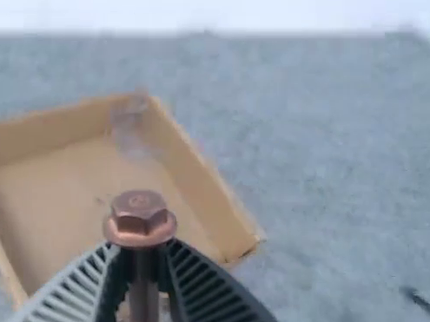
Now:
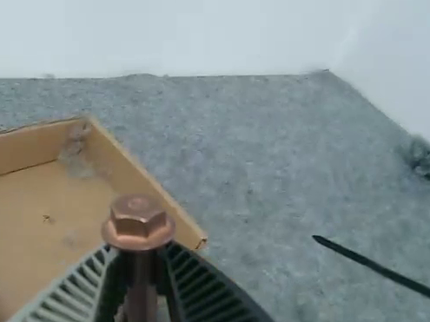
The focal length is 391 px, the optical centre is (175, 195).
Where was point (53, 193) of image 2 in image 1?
[105, 170]
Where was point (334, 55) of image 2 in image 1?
[424, 12]
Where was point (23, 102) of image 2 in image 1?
[79, 65]
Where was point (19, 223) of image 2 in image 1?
[72, 202]
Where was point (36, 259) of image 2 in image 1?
[87, 242]
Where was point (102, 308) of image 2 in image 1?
on the gripper
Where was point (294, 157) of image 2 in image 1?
[364, 137]
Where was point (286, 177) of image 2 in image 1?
[353, 161]
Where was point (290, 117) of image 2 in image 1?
[365, 88]
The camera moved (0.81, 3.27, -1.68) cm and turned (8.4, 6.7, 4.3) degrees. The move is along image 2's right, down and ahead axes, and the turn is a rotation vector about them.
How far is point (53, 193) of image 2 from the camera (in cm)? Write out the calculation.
Same point in image 1: (105, 170)
Lens distortion: small
With the camera's turn undone = (105, 170) rotated by (-8.4, -6.7, -4.3) degrees = (57, 235)
Parallax in y = 235 - 193 = 42 px
Pixels from centre = 235 - 195 = 40 px
Depth = (focal length * move down - pixels from centre * move ahead) / parallax = (391 * 3.27 - 40 * (-1.68)) / 42 = (1278.57 - (-67.2)) / 42 = 1345.77 / 42 = 32.0 cm
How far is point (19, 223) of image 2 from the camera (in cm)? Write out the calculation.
Same point in image 1: (72, 202)
Lens distortion: small
With the camera's turn undone = (72, 202) rotated by (-8.4, -6.7, -4.3) degrees = (22, 271)
Parallax in y = 271 - 223 = 48 px
Pixels from centre = 271 - 195 = 76 px
Depth = (focal length * move down - pixels from centre * move ahead) / parallax = (391 * 3.27 - 76 * (-1.68)) / 48 = (1278.57 - (-127.68)) / 48 = 1406.25 / 48 = 29.3 cm
